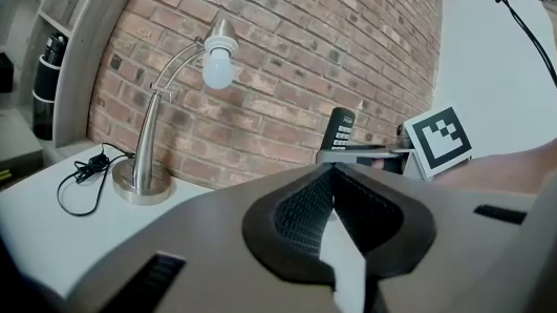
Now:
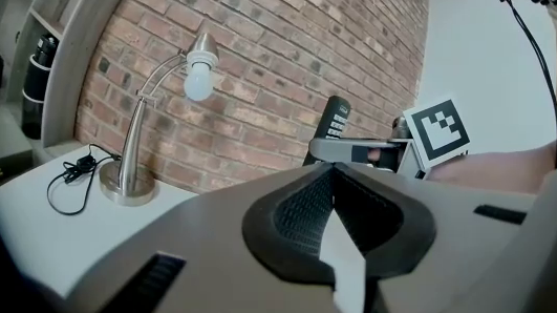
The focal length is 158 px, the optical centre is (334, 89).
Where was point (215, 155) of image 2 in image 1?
[234, 150]
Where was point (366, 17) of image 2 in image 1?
[382, 5]
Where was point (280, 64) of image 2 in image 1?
[298, 54]
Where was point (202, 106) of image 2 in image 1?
[220, 99]
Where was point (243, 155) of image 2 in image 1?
[263, 149]
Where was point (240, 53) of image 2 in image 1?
[257, 43]
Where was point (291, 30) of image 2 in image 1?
[307, 20]
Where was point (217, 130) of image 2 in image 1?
[236, 124]
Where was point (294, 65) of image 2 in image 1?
[312, 55]
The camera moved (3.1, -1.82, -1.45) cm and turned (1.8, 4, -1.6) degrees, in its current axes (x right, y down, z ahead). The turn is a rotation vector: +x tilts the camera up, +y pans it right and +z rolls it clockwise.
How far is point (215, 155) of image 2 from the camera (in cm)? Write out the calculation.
Match in image 1: (234, 150)
Lens distortion: too large to triangulate
Depth by eye ≈ 37.3 cm
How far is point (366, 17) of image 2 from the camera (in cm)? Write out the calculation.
Match in image 1: (382, 5)
Lens distortion: too large to triangulate
Depth by eye ≈ 70.3 cm
